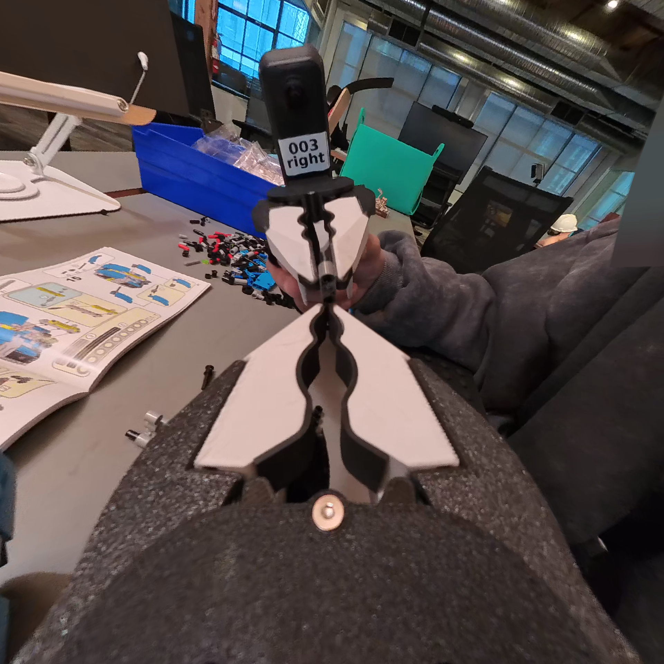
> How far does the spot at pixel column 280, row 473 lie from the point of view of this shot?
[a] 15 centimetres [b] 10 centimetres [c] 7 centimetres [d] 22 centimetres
[c]
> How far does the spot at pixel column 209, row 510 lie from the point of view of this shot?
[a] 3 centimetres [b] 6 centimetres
[b]
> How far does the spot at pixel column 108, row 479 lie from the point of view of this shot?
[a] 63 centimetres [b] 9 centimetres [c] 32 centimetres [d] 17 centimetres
[d]
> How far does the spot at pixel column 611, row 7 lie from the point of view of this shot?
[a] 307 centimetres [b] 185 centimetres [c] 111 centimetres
[a]
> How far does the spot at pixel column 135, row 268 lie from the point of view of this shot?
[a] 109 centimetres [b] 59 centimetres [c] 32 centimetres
[c]
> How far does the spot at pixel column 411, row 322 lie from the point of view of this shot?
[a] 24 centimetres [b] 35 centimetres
[b]
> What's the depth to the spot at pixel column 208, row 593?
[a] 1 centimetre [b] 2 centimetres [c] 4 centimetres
[c]
